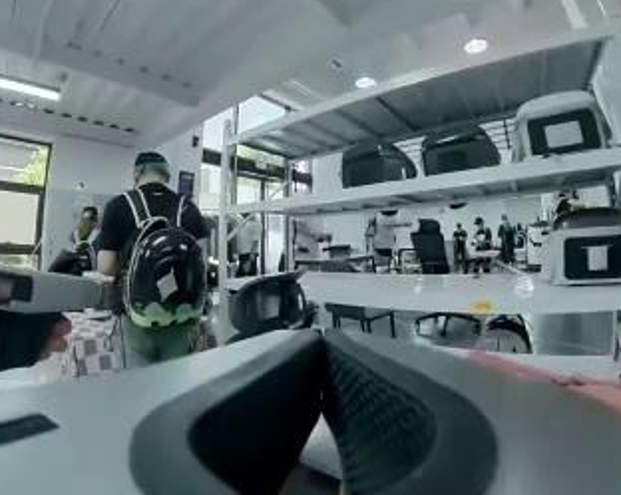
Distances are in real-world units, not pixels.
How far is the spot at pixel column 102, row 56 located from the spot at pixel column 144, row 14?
About 82.9 centimetres, straight-line.
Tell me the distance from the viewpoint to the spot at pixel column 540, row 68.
Around 81.5 centimetres.
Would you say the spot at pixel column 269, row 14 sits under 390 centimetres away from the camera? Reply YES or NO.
YES
